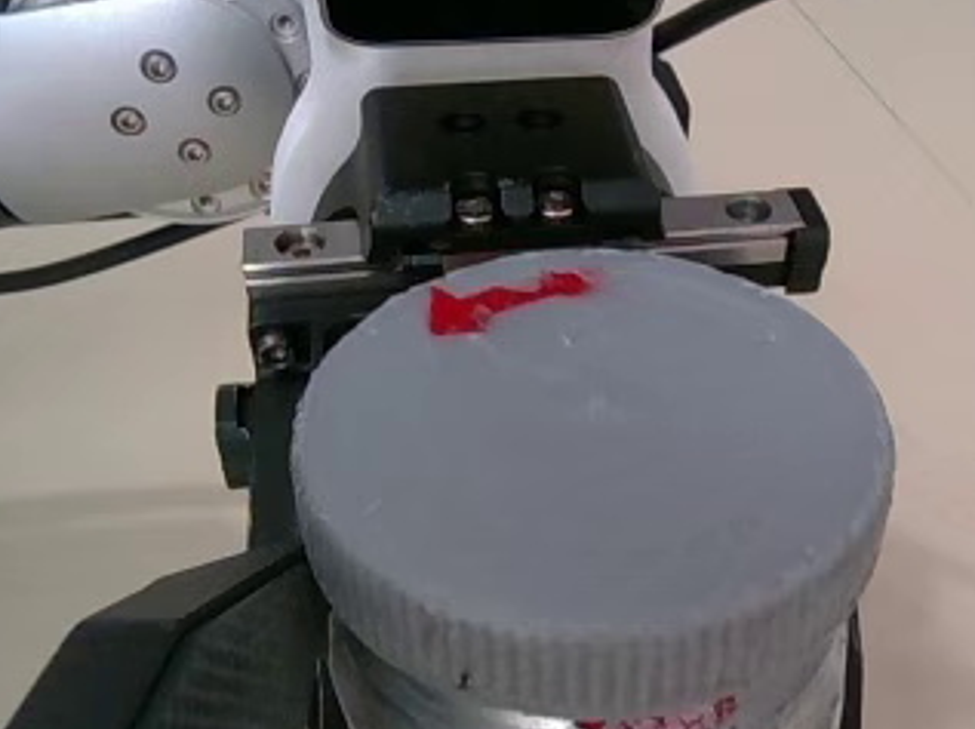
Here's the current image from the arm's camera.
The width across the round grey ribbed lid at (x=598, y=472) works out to 45 millimetres.
